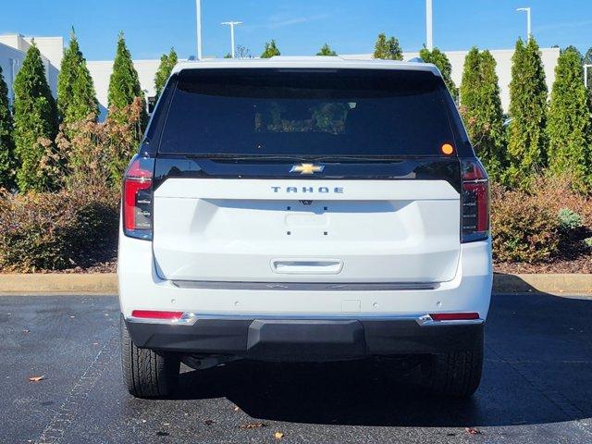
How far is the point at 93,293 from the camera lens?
8.61 metres

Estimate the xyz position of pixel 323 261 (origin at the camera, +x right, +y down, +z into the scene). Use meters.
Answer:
(0.14, 0.20, 3.85)

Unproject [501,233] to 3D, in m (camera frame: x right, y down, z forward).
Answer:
(2.60, 0.15, 9.50)

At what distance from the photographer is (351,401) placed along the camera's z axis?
4.84 m

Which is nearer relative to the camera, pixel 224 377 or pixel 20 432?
pixel 20 432

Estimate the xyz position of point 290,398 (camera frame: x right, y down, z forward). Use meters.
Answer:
(-0.03, 1.15, 4.92)

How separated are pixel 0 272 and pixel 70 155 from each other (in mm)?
3840

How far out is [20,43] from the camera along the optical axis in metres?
37.8

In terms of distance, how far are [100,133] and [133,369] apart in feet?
27.2

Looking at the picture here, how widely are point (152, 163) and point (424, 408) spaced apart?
7.49 ft

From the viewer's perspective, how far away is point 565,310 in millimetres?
7770

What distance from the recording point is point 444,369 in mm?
4625

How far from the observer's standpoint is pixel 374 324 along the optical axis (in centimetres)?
384

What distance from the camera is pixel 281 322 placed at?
12.6ft

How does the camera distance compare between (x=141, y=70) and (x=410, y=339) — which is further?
(x=141, y=70)

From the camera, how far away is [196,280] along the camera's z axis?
3.87 m

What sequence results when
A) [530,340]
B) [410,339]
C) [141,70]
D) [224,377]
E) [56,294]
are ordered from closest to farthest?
[410,339]
[224,377]
[530,340]
[56,294]
[141,70]

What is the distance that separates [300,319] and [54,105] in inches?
490

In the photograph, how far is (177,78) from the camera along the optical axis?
4211 mm

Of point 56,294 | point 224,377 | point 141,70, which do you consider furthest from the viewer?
point 141,70

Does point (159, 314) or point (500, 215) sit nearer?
point (159, 314)

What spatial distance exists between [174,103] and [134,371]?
164 cm

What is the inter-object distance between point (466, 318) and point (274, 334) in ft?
3.32
